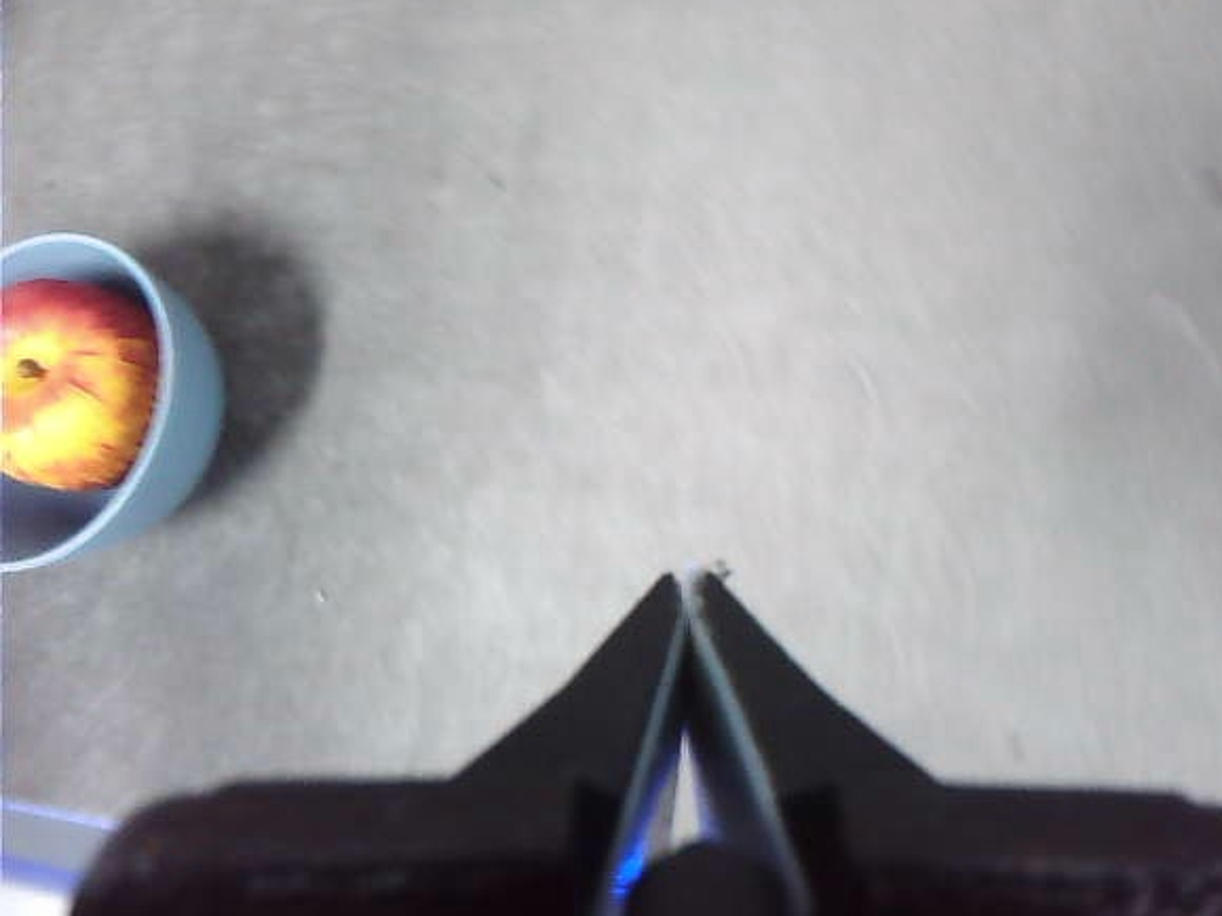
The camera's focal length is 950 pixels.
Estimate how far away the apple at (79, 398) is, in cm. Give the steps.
Actual size ≈ 7.2 cm
Endpoints: (79, 283), (79, 488)
Size in pixels = 488 - 283 = 205 px
Distance from the camera = focal length × actual size / size in pixels = 950 × 7.2 / 205 = 33.4 cm
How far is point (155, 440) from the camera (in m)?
0.315
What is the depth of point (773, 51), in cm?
34.9
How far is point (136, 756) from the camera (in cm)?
36.3
